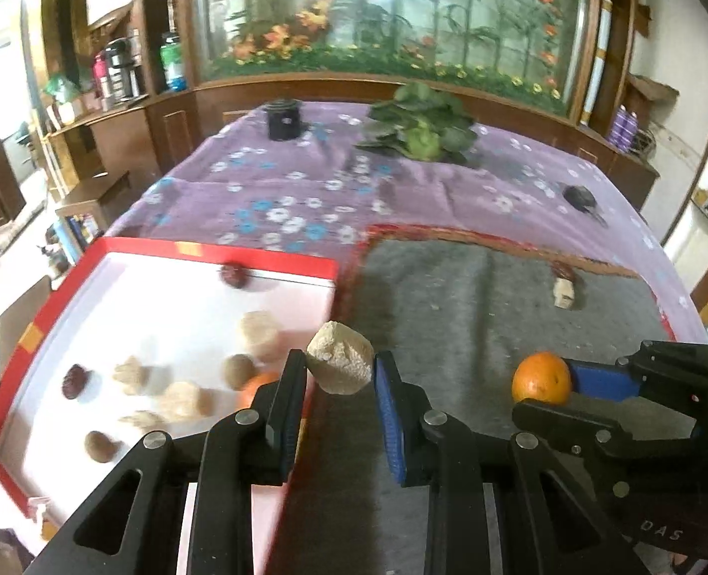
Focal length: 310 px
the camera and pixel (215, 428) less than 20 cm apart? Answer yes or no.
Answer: Yes
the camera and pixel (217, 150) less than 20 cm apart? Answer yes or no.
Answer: No
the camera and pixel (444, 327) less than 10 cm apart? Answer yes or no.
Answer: No
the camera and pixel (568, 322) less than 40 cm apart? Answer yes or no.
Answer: Yes
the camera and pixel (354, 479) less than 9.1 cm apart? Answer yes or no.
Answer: No
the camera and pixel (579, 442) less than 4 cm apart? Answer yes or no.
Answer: No
